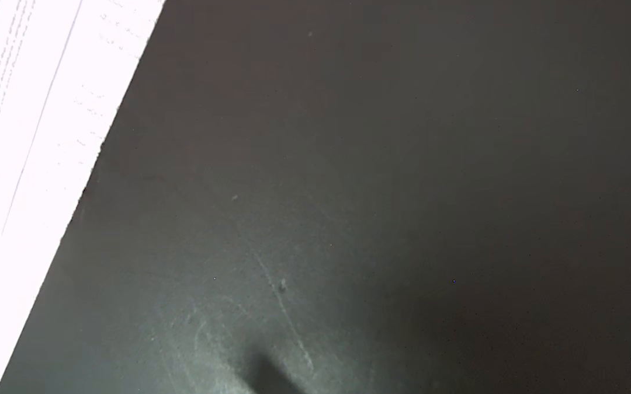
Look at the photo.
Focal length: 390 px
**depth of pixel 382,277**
10.5 centimetres.

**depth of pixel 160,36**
13.6 centimetres.

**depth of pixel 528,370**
9.3 centimetres.

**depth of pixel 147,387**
13.1 centimetres.

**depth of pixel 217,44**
12.7 centimetres.

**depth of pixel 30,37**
16.4 centimetres.

